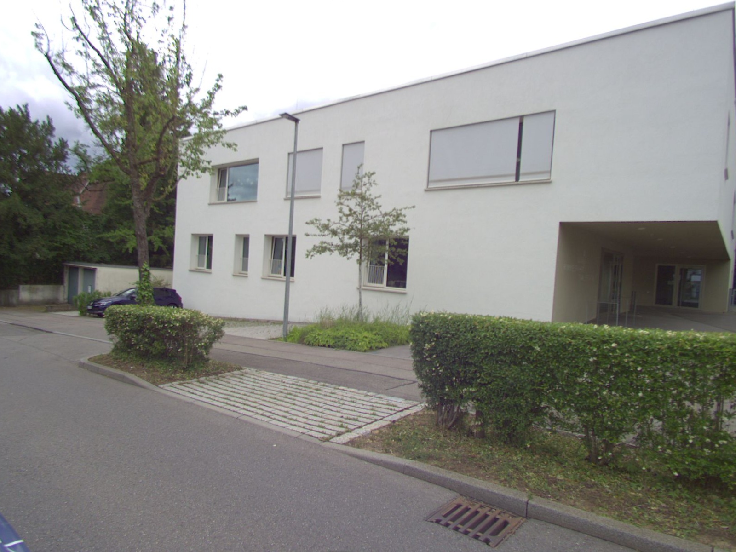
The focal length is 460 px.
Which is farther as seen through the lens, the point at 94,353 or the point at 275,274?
the point at 275,274

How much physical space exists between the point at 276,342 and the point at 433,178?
23.8ft

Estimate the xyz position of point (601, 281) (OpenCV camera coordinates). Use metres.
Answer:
(8.27, 0.20, 16.86)

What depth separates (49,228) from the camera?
2760cm

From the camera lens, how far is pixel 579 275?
14.5m

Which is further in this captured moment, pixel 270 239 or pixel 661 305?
pixel 661 305

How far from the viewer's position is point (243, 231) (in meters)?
21.0

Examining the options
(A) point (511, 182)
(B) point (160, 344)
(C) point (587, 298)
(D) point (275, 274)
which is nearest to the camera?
(B) point (160, 344)

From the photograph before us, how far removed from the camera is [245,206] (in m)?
20.8

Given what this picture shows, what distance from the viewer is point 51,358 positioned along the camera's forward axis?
8.87 meters

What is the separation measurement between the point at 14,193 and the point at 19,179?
51.9 inches

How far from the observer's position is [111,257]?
101 feet

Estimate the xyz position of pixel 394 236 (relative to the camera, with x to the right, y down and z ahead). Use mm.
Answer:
(741, -1109, 13238)

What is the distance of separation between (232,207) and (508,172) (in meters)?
13.2

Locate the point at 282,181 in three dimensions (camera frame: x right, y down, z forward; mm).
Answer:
(-3668, -3885, 19304)

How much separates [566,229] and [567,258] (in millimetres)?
849

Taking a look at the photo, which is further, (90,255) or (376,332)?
(90,255)

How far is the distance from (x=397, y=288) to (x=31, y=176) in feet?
86.7

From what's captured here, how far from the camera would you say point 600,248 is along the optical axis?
54.5 feet

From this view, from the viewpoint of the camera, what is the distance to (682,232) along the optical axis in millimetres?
14136

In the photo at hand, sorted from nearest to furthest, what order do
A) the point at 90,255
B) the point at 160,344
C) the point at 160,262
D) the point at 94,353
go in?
the point at 160,344 < the point at 94,353 < the point at 90,255 < the point at 160,262

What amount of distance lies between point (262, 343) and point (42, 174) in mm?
27396

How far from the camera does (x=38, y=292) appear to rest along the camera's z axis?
2755 cm
